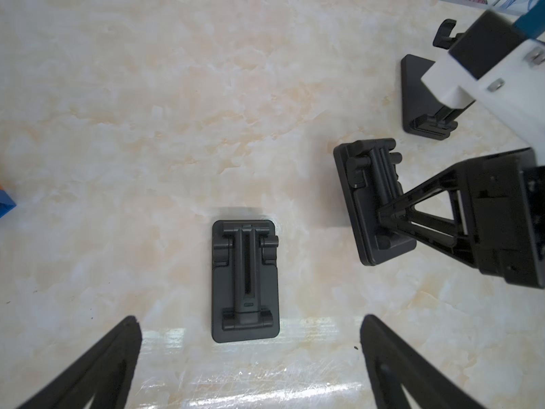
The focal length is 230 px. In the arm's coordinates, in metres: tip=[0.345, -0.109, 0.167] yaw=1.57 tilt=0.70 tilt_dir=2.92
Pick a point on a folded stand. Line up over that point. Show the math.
Folded stand: at (244, 281)
Going straight down, the gripper lands at: (227, 284)
Gap right in the image ~ 0.016 m
Gap up in the image ~ 0.003 m
Image right, in the arm's axes = (cos(yaw), sin(yaw)) = (cos(1.57), sin(1.57)) = (0.001, 1.000)
Image up, in the arm's axes = (-sin(yaw), cos(yaw)) = (-1.000, 0.001)
Move = gap right * image right + gap up * image up = 0.016 * (0.001, 1.000) + 0.003 * (-1.000, 0.001) = (-0.003, 0.016) m
Goal = tip + move = (0.345, -0.109) + (-0.003, 0.016) = (0.342, -0.093) m
Distance to move = sqrt((-0.003)**2 + 0.016**2) = 0.016 m
Lined up before moving (within 0.02 m)? 0.016 < 0.02, so yes
